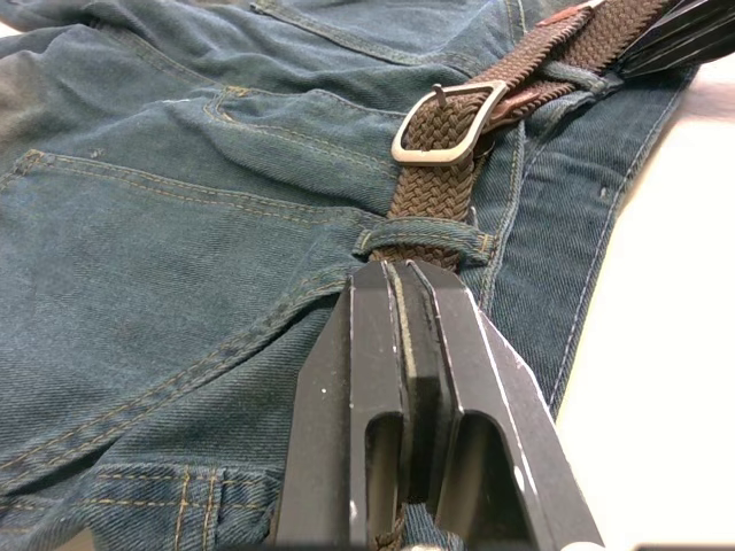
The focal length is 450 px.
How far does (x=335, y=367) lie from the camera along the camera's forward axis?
63mm

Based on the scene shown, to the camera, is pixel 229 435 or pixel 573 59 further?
pixel 573 59

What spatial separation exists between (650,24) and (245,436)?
25.7cm

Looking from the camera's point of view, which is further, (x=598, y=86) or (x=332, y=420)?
(x=598, y=86)

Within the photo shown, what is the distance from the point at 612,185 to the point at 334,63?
0.171 meters

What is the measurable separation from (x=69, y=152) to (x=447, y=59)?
0.694 feet

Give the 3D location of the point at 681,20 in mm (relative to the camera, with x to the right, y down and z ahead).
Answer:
(146, -116, 206)

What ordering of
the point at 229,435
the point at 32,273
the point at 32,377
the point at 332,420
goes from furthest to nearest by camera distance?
the point at 32,273, the point at 32,377, the point at 229,435, the point at 332,420

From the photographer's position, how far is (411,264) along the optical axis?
0.082 metres

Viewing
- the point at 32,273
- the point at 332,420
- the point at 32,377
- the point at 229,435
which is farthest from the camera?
the point at 32,273

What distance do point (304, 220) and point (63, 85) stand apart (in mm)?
184

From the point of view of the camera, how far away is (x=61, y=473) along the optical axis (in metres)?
0.136

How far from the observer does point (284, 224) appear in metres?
0.199

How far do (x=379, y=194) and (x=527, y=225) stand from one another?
60 millimetres

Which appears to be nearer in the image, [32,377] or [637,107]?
[32,377]

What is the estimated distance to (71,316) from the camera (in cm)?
17.9

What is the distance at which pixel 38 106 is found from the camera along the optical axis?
254 millimetres

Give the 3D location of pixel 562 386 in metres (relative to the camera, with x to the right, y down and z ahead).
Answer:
(0.060, 0.035, 0.138)

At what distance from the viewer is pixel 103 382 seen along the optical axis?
0.158 meters

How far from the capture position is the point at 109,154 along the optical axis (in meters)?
0.238

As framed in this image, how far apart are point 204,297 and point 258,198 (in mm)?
54

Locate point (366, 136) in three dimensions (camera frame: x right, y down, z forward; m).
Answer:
(0.001, -0.063, 0.209)

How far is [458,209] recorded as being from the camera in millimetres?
165
